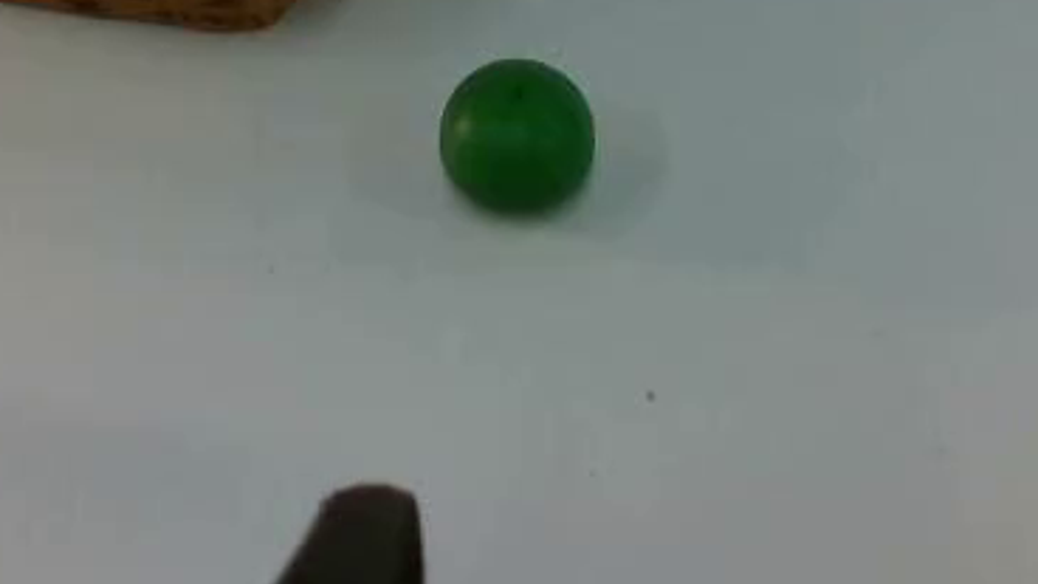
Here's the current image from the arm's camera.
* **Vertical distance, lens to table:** 37.8 cm
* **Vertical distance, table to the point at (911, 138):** 0.0 cm
